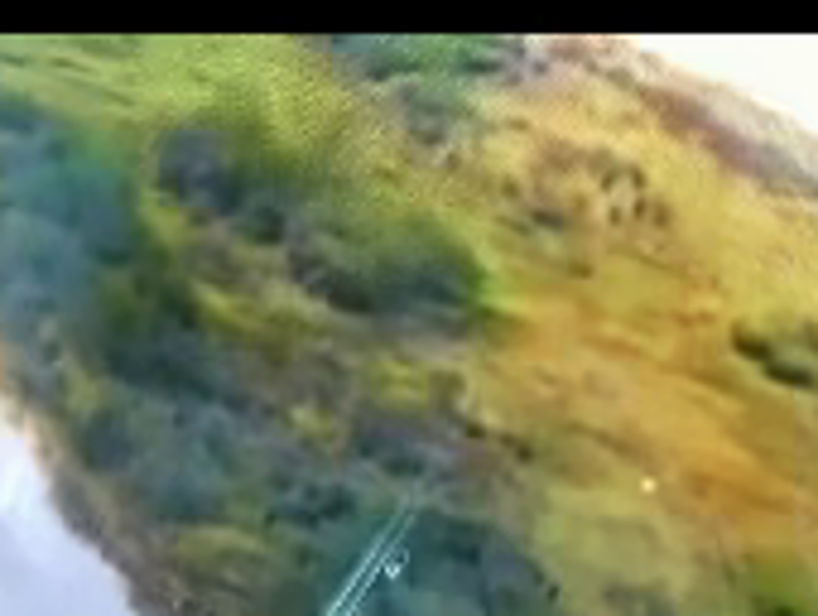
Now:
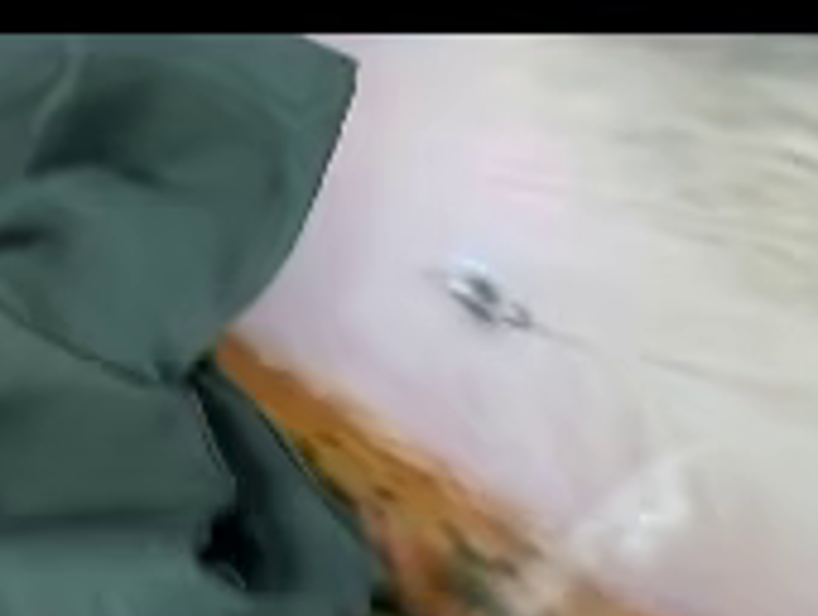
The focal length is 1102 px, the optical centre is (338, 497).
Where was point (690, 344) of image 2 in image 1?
out of view
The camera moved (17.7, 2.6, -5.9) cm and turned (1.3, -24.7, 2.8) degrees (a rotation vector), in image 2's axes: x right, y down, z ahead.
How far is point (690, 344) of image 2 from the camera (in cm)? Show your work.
Match in image 1: out of view, so can't triangulate
Depth by eye ≈ 20.3 cm
